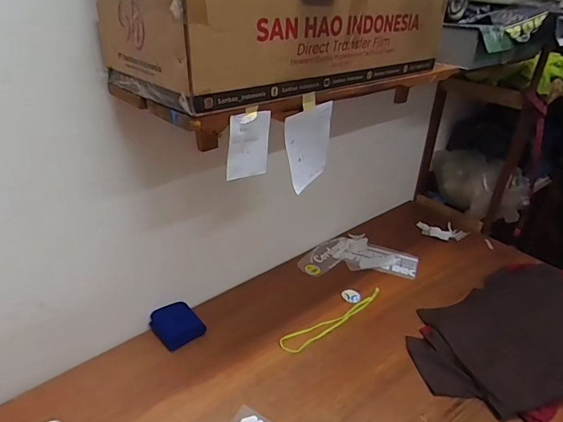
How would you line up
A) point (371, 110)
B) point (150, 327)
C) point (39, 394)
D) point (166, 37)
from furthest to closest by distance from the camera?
point (371, 110) → point (150, 327) → point (39, 394) → point (166, 37)

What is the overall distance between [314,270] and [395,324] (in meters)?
0.313

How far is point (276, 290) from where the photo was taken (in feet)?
4.021

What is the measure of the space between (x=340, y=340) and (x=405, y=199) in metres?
0.771

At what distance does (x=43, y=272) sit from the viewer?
0.938 meters

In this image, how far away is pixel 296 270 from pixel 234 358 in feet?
1.280

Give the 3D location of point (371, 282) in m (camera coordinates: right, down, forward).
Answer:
(0.287, 0.227, 1.302)

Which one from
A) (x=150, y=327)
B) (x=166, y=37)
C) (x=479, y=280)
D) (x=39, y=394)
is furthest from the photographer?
(x=479, y=280)

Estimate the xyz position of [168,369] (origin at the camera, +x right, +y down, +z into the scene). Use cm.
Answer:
(-27.2, 38.2, 98.5)

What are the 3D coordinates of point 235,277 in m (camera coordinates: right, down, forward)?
(-0.142, 0.204, 1.262)

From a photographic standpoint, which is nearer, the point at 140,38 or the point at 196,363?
the point at 140,38

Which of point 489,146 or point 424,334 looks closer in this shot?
point 424,334

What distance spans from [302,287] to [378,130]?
0.631m

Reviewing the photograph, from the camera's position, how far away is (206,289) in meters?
1.207

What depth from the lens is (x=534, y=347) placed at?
110.7 cm

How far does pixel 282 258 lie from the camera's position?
135.3 centimetres

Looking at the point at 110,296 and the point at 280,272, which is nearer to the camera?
the point at 110,296

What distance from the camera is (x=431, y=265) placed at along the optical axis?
1.380 m

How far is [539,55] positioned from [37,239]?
4.816ft

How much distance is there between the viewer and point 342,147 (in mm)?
1479

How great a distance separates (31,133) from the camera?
0.898 metres

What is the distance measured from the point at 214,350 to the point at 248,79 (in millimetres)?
711

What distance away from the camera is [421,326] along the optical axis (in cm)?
112.5
